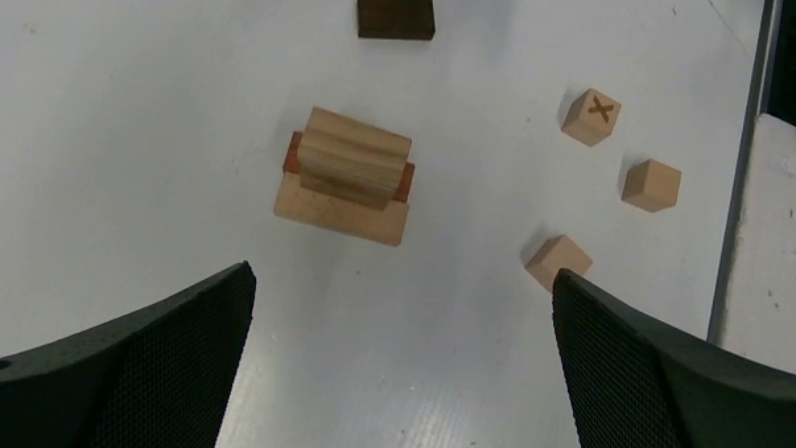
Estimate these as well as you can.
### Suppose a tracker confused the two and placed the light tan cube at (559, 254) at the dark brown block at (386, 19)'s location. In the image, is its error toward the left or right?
left

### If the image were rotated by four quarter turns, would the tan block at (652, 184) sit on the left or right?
right

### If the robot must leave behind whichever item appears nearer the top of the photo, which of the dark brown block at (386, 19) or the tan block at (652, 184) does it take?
the tan block

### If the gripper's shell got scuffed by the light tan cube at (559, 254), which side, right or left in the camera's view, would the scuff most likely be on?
right

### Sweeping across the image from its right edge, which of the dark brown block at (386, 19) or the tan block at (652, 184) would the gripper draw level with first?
the tan block

